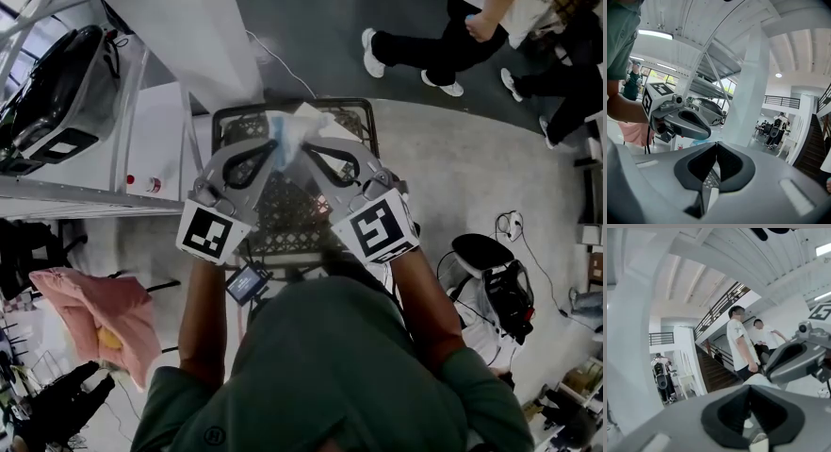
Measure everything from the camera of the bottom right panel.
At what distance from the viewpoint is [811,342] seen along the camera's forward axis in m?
0.096

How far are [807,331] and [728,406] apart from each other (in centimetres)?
18.6

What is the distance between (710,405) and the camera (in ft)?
0.203

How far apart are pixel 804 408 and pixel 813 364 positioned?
0.295 feet

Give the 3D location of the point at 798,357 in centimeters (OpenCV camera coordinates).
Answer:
(12.0, 2.7, 9.1)

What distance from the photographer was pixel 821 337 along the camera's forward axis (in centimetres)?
7.6

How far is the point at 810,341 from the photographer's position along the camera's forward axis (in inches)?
3.91

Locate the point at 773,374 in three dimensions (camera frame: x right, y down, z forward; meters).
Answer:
(0.077, 0.050, 0.100)

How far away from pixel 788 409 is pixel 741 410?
2.21 inches

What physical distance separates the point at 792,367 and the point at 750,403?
79 mm

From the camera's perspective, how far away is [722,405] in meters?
0.060

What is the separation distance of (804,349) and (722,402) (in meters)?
0.152

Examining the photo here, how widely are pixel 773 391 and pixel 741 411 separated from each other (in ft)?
0.142

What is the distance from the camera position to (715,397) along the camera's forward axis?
0.243 feet

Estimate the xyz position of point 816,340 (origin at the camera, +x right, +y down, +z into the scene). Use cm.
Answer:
(16.6, -0.3, 8.7)

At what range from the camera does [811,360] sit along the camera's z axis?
0.235 ft

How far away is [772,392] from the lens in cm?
6.6

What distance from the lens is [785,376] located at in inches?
3.47
